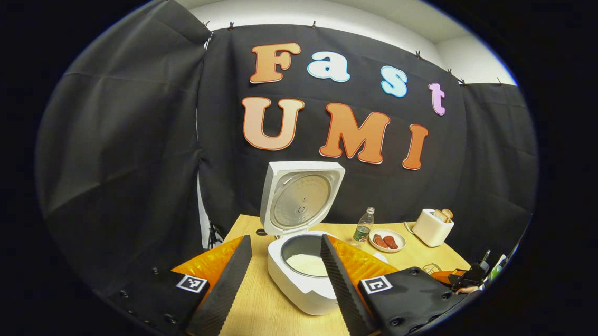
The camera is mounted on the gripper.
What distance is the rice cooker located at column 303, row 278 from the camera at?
29.5 centimeters

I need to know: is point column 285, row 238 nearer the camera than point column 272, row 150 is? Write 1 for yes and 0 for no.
1

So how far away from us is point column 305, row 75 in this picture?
75.8 centimeters

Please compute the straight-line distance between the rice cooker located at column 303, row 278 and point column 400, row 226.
80.2 centimeters

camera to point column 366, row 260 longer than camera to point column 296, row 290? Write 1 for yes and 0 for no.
0

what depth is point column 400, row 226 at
81.9 centimeters

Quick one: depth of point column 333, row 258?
10.1 centimeters

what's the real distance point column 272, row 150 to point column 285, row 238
54.6 centimeters

